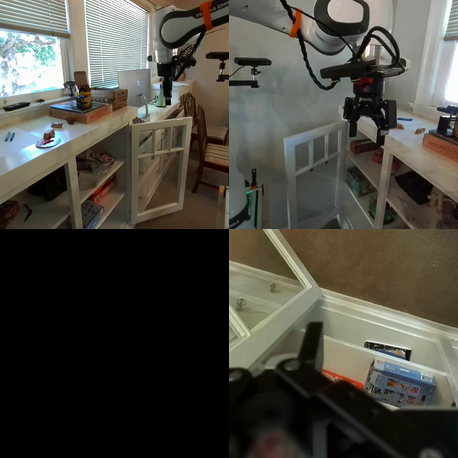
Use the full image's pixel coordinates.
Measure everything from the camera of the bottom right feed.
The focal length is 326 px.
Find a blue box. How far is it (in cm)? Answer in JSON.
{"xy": [401, 381], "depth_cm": 97.0}
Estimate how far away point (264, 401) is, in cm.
11.2
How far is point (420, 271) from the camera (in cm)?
135.2
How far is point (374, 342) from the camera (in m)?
1.34
